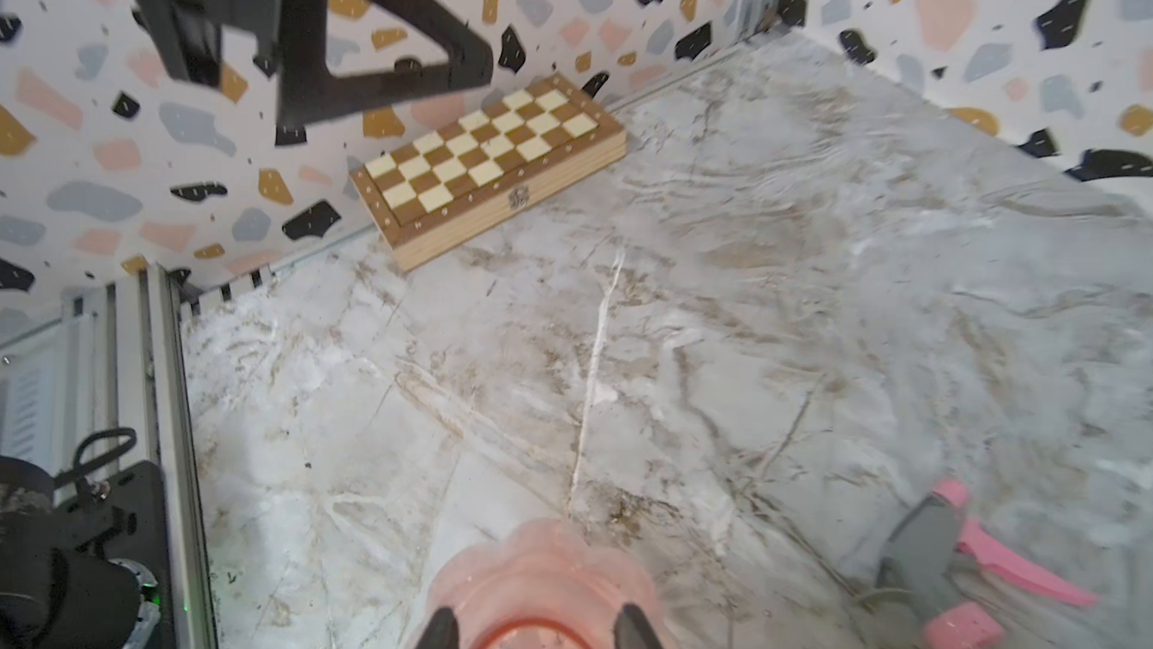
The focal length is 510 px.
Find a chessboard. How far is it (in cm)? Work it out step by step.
Location: (439, 190)
Edges: (376, 223), (598, 105)
Apparent span = √((598 − 376)² + (223 − 105)²) = 251 px
True span ≈ 23.8 cm
Distance = focal length × true span ÷ apparent span = 510 × 23.8 ÷ 251 = 48.4 cm
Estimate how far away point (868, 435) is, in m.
0.319
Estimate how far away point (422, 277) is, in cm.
44.0
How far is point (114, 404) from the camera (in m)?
0.404
